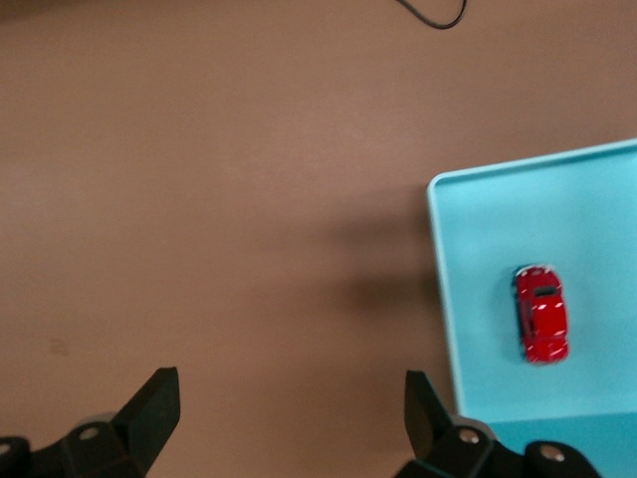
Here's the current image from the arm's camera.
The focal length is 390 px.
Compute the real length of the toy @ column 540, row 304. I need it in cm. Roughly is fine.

11cm

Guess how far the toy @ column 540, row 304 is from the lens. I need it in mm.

401mm

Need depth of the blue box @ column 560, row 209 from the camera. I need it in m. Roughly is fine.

0.42m

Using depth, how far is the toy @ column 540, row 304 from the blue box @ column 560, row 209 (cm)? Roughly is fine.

11cm

